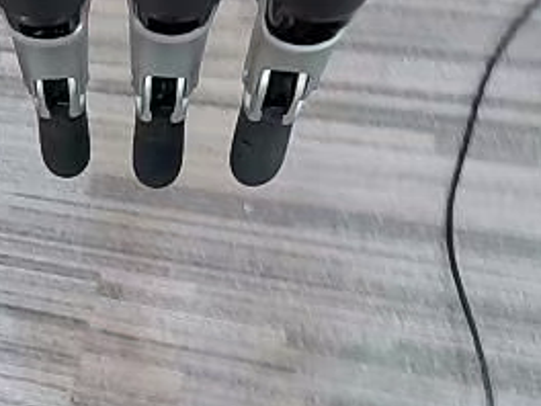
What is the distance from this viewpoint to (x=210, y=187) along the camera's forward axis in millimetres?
665

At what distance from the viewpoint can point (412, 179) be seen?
0.691m

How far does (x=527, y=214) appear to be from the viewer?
687 millimetres

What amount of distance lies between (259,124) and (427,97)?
1.870 ft

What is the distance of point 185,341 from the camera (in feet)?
1.969

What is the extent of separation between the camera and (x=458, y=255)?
66.8 cm

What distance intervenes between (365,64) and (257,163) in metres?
0.559

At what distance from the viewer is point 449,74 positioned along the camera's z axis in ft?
2.417

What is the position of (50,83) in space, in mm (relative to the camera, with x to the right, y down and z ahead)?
(-57, -32, 169)

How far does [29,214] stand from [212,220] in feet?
0.610

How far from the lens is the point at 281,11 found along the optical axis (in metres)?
0.128

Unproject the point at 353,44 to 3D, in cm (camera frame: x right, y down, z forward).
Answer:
(7.7, -15.7, 74.5)

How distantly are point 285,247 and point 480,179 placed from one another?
0.633ft

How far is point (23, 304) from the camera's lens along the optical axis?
0.598 meters

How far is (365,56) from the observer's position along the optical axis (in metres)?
0.739

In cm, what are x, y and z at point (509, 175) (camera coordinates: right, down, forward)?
(21.6, -2.0, 70.1)

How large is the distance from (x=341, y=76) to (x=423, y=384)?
318 mm
